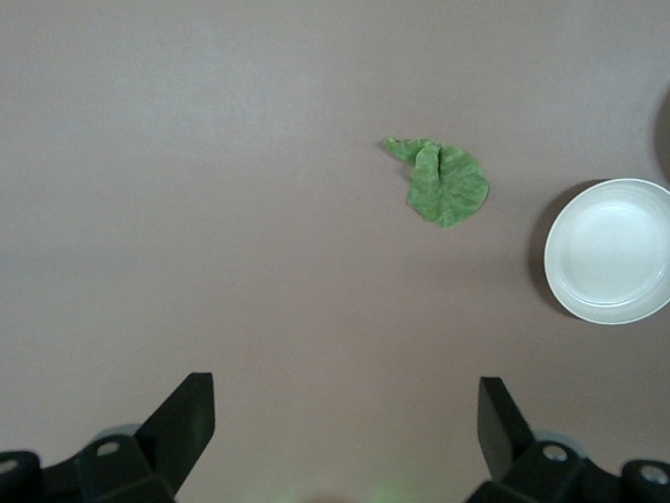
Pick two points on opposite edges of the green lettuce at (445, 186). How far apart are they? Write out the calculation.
Real size: about 11.7 cm
Opposite edges: (427, 139), (459, 222)
Size in pixels = sqrt((459 - 427)^2 + (222 - 139)^2) = 89 px
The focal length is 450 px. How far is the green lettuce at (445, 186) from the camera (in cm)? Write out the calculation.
Depth = focal length * real size / size in pixels = 450 * 11.7 / 89 = 59.2 cm
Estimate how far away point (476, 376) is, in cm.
65.1
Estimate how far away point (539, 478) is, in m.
0.096
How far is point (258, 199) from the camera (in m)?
0.603
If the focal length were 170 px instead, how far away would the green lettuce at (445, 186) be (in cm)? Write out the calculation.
Depth = focal length * real size / size in pixels = 170 * 11.7 / 89 = 22.3 cm
